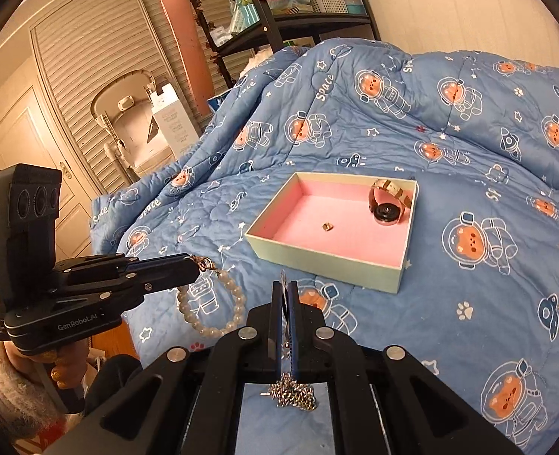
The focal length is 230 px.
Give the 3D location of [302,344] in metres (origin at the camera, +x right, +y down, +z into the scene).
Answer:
(0.008, 0.042, 0.075)

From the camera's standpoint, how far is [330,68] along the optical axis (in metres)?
0.422

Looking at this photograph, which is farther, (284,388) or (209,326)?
(209,326)

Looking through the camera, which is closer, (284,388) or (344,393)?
(344,393)

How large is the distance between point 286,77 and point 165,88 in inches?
19.96

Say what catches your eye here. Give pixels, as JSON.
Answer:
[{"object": "small chain", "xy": [294, 396]}]

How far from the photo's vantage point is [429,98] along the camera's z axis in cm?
33.9

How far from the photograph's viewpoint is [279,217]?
1.172 ft

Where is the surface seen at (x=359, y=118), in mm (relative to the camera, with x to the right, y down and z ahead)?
(178, -244, 450)

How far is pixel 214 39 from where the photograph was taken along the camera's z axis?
810 millimetres

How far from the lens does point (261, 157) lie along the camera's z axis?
20.72 inches

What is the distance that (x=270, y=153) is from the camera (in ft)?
1.701

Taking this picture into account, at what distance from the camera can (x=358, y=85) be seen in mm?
412

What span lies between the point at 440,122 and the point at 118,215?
779 mm

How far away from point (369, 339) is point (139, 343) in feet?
1.038

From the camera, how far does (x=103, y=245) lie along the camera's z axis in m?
0.473

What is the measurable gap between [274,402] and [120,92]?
1.706 meters

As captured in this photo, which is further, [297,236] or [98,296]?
[297,236]
